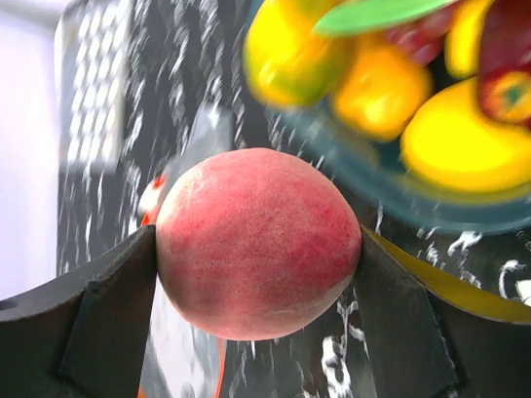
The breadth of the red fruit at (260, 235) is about 6.9 centimeters.
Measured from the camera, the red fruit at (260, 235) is 11.8 centimeters away.
